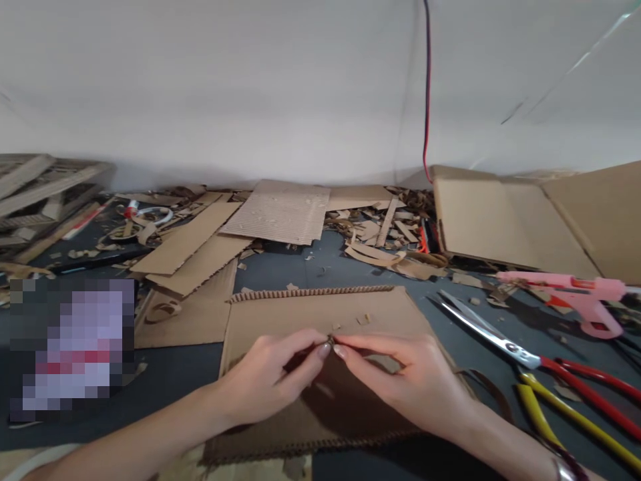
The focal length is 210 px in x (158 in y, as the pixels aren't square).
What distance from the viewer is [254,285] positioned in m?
0.315

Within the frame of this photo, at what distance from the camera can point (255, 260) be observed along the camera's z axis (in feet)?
1.171

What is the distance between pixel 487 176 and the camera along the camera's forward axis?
55.1 centimetres

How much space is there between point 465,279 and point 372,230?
0.608ft

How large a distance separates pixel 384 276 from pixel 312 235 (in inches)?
5.98

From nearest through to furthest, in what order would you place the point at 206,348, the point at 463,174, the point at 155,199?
1. the point at 206,348
2. the point at 155,199
3. the point at 463,174

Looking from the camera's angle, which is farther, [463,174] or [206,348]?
[463,174]

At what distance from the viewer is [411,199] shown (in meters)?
0.566

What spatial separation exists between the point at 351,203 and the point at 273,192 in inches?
7.37

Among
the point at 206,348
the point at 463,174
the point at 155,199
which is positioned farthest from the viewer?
the point at 463,174

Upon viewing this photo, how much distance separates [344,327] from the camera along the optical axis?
26.6 centimetres

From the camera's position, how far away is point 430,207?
1.684ft

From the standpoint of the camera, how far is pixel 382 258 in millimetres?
380

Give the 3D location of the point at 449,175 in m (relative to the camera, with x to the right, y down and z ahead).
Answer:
(0.297, -0.202, 0.526)

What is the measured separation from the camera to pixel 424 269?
13.65 inches

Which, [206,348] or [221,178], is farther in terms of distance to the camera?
[221,178]

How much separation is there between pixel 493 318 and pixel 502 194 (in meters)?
0.367

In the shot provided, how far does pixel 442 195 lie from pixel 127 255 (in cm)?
61.3

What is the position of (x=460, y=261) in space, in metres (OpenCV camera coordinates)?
(0.246, 0.050, 0.402)

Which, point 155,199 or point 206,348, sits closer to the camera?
point 206,348

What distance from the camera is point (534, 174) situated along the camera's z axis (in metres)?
0.620

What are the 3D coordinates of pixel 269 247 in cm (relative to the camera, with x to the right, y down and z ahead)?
(-9.7, 1.7, 38.3)

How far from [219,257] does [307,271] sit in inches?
5.65
